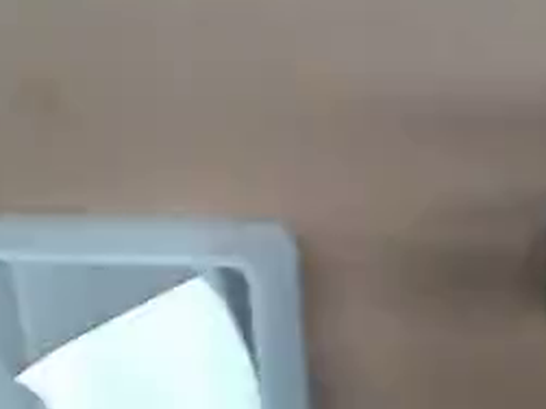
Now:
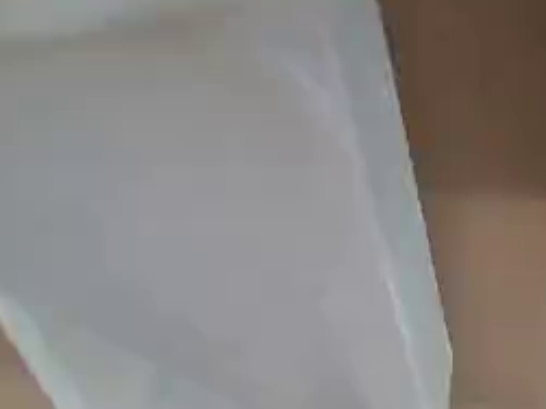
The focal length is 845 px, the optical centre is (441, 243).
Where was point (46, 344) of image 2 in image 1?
out of view
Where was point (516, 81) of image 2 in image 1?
[396, 338]
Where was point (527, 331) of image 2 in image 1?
out of view
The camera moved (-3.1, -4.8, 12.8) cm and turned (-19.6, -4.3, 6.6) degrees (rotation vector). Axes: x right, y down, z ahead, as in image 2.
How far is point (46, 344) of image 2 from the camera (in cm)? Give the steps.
Same point in image 1: out of view, so can't triangulate
Depth by eye ≈ 51.4 cm
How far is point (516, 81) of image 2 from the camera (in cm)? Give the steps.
Same point in image 1: (396, 338)
Lens distortion: small
Without the rotation = (396, 338) rotated by (19.6, 4.3, -6.6) degrees = (454, 47)
Parallax in x = 454 − 516 = -62 px
Pixels from centre = 454 − 441 = 13 px
Depth = (focal length × move right − pixels from centre × move ahead) ÷ parallax = (845 × (-3.1) − 13 × 12.8) ÷ (-62) = (-2619.5 − 166.4) ÷ (-62) = -2785.9 ÷ (-62) = 44.9 cm
